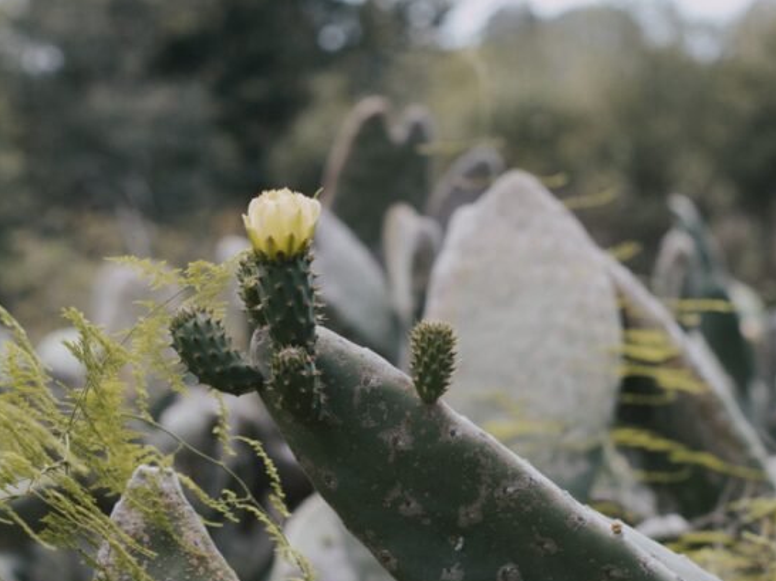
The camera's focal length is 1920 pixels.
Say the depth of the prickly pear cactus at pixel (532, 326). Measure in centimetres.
171.8 centimetres

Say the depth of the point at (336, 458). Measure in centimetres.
107.6 centimetres

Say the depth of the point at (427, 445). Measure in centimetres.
106.9 centimetres

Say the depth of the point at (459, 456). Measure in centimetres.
107.0 centimetres

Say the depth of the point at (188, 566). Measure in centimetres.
109.0 centimetres

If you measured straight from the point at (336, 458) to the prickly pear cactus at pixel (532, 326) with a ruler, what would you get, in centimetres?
67.1 centimetres

